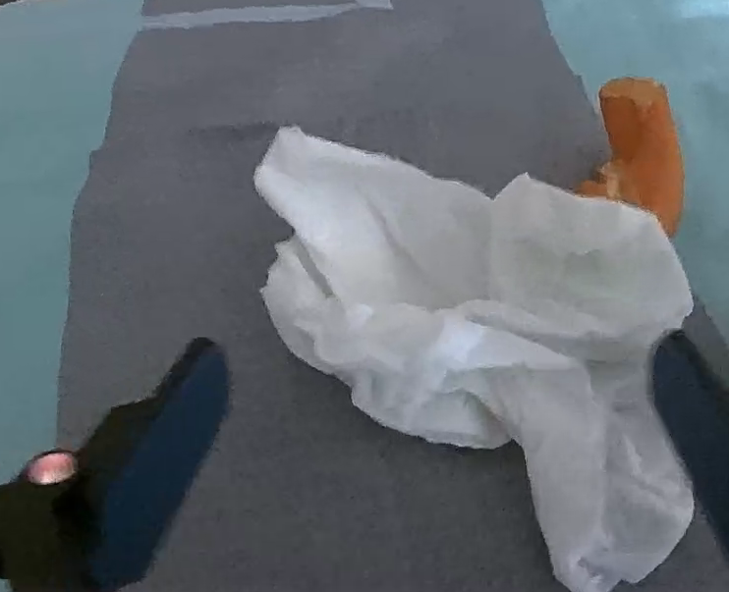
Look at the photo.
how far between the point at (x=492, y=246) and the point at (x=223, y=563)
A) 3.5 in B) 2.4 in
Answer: A)
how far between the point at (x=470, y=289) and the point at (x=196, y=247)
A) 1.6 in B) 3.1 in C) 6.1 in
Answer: B)
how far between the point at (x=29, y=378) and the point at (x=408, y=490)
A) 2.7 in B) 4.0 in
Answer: B)
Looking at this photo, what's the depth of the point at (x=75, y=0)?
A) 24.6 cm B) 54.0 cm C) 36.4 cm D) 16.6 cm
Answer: A)
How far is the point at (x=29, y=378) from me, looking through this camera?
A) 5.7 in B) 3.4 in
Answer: A)
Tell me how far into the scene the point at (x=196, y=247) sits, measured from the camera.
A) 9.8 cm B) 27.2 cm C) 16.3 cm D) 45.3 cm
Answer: C)
